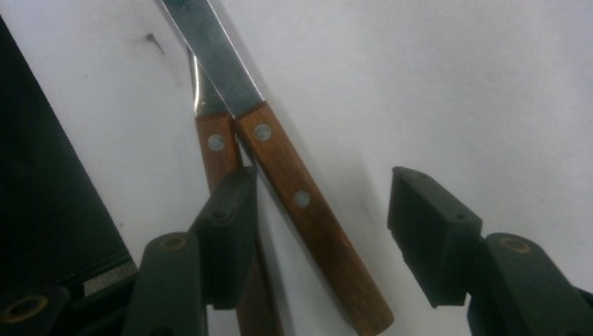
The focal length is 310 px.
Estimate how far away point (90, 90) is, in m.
0.115
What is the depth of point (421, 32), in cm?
11.9
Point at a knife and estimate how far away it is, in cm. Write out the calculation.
Pixel: (265, 136)
Opposite edges: (265, 170), (295, 152)
Span in pixels = √((295 - 265)² + (170 - 152)²) = 35 px
True span ≈ 1.3 cm
Distance = focal length × true span / span in pixels = 310 × 1.3 / 35 = 11.5 cm
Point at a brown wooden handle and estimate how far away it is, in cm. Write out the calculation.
Pixel: (347, 275)
Opposite edges: (298, 232), (331, 211)
Span in pixels = √((331 - 298)² + (232 - 211)²) = 39 px
True span ≈ 1.5 cm
Distance = focal length × true span / span in pixels = 310 × 1.5 / 39 = 11.9 cm
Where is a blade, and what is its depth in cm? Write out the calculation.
Pixel: (192, 27)
Opposite edges: (199, 59), (229, 41)
Span in pixels = √((229 - 199)² + (59 - 41)²) = 35 px
True span ≈ 1.3 cm
Distance = focal length × true span / span in pixels = 310 × 1.3 / 35 = 11.5 cm
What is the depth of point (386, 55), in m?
0.119
